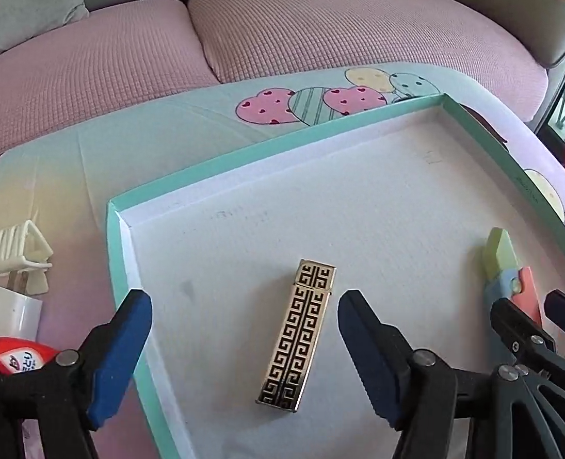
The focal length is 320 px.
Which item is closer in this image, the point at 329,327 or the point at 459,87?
the point at 329,327

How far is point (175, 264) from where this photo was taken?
0.185m

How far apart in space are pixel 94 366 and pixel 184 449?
0.321 feet

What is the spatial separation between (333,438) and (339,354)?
47 mm

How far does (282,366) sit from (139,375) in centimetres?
6.8

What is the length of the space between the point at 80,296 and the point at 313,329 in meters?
0.147

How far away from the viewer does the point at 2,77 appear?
1.138ft

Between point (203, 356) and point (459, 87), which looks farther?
point (459, 87)

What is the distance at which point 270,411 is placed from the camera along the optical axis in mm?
144

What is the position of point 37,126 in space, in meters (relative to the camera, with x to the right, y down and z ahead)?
(-0.297, -0.125, 0.288)

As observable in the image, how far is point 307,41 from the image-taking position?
377 millimetres

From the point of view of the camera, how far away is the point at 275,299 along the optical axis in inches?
6.94

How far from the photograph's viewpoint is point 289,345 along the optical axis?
147mm

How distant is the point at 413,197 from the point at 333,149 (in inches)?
2.74

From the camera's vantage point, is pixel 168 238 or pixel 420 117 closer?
pixel 168 238

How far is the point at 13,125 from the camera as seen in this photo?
28.4cm

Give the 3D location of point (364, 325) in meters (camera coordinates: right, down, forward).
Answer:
(0.025, 0.029, 0.091)

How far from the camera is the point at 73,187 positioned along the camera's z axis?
0.712 ft

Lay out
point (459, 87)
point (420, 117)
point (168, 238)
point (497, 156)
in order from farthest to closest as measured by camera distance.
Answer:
point (459, 87)
point (420, 117)
point (497, 156)
point (168, 238)

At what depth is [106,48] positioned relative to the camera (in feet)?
1.230

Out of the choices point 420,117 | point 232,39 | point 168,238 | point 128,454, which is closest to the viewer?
point 128,454

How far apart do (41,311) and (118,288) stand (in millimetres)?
79

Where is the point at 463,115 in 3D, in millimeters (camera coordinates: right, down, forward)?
(162, -96, 234)
